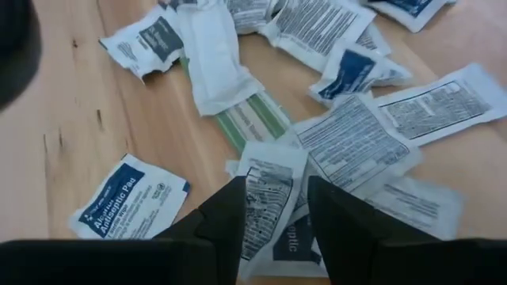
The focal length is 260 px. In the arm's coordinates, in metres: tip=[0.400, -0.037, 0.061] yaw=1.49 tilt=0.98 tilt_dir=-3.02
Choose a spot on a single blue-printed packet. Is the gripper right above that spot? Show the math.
Single blue-printed packet: at (130, 197)
Going straight down, the gripper lands at: (282, 196)
Gap right in the image ≈ -0.079 m
Gap up in the image ≈ 0.007 m
Image right, in the arm's axes = (cos(yaw), sin(yaw)) = (cos(1.49), sin(1.49)) = (0.081, 0.997)
Image up, in the arm's axes = (-sin(yaw), cos(yaw)) = (-0.997, 0.081)
Move = gap right · image right + gap up · image up = -0.079 · (0.081, 0.997) + 0.007 · (-0.997, 0.081) = (-0.013, -0.078) m
Goal = tip + move = (0.400, -0.037) + (-0.013, -0.078) = (0.387, -0.115) m
Distance to move = √((-0.013)² + (-0.078)²) = 0.079 m
Lined up (within 0.02 m)? 0.079 ≥ 0.02, so no
